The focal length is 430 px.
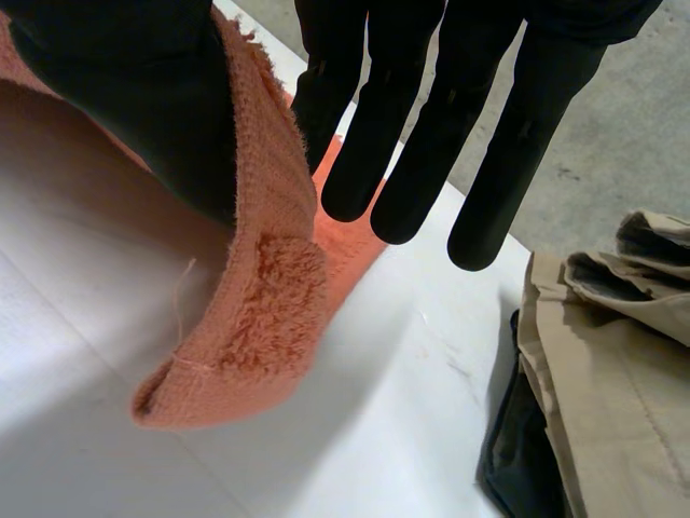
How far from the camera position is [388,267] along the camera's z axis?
0.30 meters

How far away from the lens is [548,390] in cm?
19.6

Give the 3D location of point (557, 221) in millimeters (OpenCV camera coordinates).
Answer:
(303, -47, 591)

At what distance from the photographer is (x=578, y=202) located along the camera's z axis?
22.42 inches

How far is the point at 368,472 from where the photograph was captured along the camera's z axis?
17.1 centimetres

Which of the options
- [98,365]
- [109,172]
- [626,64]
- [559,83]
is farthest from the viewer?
[626,64]

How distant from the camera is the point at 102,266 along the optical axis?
0.16 metres

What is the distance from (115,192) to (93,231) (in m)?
0.03

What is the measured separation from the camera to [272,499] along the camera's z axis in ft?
0.47

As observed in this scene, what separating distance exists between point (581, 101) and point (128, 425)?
0.60 m

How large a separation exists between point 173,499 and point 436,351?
174mm

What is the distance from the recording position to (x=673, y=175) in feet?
1.66

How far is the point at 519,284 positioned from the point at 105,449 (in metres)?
0.40

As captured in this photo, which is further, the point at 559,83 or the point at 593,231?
the point at 593,231

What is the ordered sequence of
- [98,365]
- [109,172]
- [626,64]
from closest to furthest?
[98,365] → [109,172] → [626,64]

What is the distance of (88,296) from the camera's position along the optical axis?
0.502 feet

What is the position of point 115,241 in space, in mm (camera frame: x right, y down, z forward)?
(-93, -6, 175)

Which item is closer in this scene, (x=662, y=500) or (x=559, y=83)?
(x=559, y=83)

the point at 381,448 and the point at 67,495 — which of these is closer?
the point at 67,495

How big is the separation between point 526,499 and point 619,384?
65 millimetres

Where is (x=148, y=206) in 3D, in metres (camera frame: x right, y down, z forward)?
(-0.089, -0.023, 0.196)

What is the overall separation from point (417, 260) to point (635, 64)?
39.7cm

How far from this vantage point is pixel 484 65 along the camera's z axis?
0.12 m
